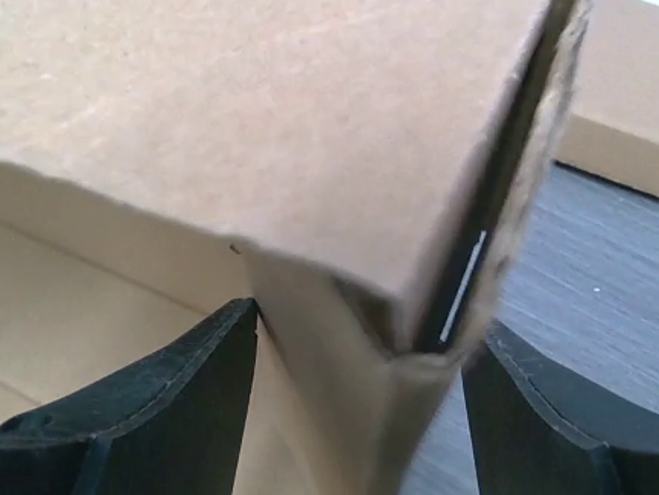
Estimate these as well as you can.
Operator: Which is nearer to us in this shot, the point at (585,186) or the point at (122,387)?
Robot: the point at (122,387)
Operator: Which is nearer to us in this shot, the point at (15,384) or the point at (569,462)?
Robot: the point at (569,462)
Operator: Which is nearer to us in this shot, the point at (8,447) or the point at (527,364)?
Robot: the point at (8,447)
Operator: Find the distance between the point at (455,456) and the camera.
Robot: approximately 9.3 inches
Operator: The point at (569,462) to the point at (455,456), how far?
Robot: approximately 7.0 inches
